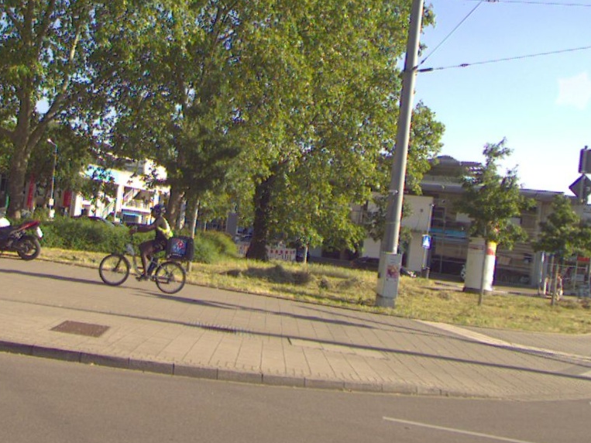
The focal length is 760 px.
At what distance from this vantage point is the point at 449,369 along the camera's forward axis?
39.7ft

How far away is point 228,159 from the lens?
2138cm

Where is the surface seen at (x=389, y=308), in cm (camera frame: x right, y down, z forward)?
(230, 216, 2021)

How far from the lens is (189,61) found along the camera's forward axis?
31.1 m

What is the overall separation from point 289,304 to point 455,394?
339 inches

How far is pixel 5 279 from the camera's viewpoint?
14.6 m

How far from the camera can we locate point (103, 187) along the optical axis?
38528 mm

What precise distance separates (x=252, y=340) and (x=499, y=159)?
18.8 metres

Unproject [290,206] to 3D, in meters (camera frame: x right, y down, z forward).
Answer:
(-0.40, -0.82, 44.38)

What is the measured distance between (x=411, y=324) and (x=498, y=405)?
8.41 meters

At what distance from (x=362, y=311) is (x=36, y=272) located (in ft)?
25.7

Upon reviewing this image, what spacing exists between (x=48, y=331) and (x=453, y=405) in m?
4.87

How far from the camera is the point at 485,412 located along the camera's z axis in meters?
8.96

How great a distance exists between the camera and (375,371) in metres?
10.4

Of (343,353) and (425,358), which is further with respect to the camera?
(425,358)

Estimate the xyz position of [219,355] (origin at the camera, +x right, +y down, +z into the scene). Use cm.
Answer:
(-96, 161, 944)

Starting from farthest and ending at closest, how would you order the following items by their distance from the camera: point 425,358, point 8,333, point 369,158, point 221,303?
point 369,158 > point 221,303 > point 425,358 > point 8,333

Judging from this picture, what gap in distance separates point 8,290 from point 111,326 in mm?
3629

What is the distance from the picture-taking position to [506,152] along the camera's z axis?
2827 cm

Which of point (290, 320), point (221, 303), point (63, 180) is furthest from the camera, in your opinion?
point (63, 180)

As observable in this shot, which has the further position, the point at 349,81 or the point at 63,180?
the point at 63,180

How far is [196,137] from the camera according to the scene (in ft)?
66.3

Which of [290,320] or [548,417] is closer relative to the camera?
[548,417]
